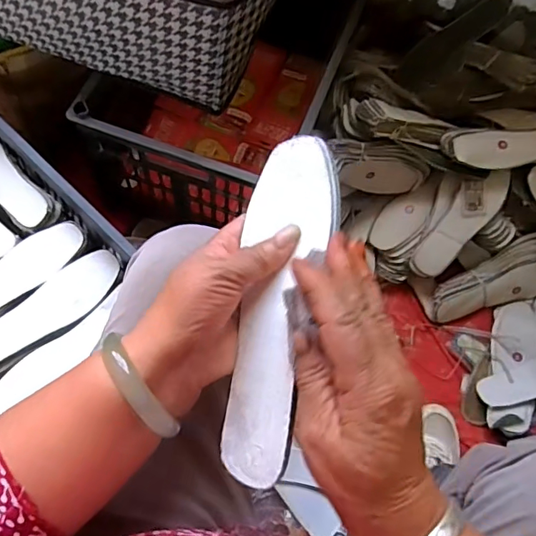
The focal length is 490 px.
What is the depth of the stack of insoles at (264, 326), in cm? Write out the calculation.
Endpoints: (311, 134), (235, 478)
Real span ~ 21.9 cm
Span in pixels = sqrt((311 - 235)**2 + (478 - 134)**2) = 352 px
Distance from the camera = focal length * real span / span in pixels = 490 * 21.9 / 352 = 30.5 cm
